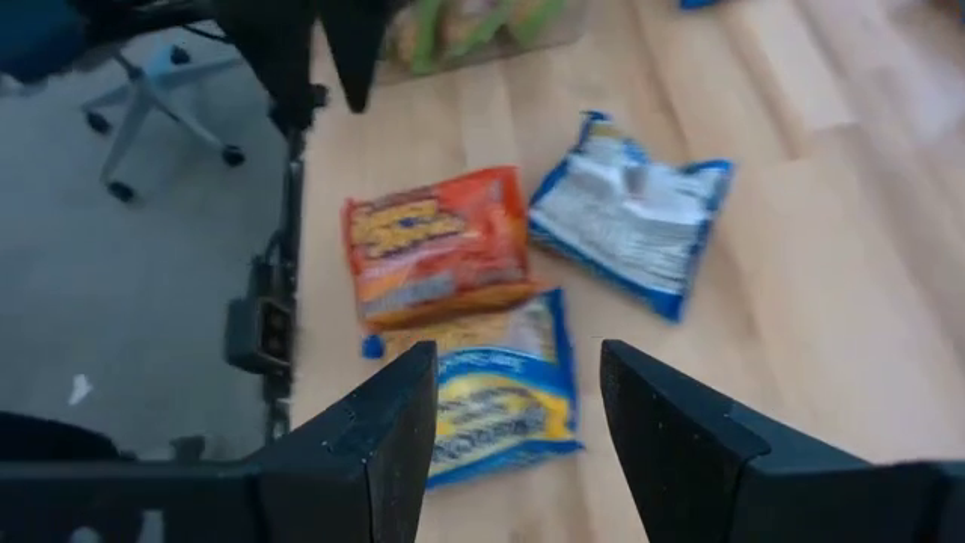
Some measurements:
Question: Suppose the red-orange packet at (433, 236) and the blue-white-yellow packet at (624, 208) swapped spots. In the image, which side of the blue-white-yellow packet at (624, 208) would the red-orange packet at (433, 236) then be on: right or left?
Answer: right

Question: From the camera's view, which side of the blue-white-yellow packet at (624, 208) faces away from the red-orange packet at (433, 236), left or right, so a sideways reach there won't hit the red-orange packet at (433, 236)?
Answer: right

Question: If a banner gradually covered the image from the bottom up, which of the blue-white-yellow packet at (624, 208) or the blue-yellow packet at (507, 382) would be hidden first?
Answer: the blue-yellow packet

